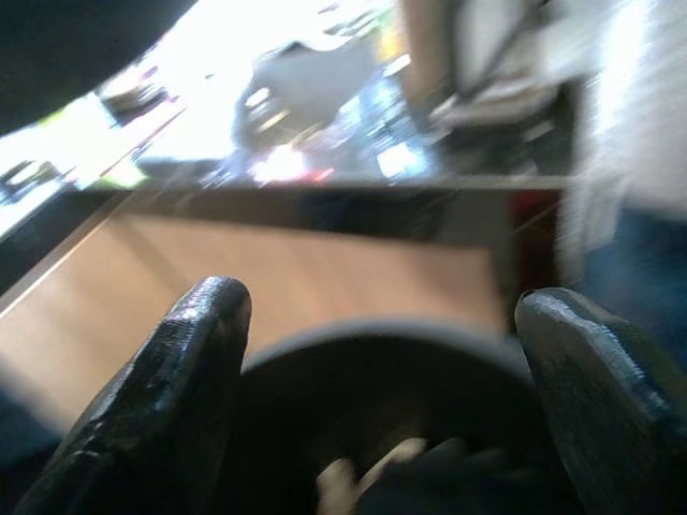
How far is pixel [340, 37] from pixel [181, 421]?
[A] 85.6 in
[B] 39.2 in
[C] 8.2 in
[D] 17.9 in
B

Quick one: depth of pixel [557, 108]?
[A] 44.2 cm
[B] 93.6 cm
A

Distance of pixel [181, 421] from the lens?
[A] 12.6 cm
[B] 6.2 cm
B

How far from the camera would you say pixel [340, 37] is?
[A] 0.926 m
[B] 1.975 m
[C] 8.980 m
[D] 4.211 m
A

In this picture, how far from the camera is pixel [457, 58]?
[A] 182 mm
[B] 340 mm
B

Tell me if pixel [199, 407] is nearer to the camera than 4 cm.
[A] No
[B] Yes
A

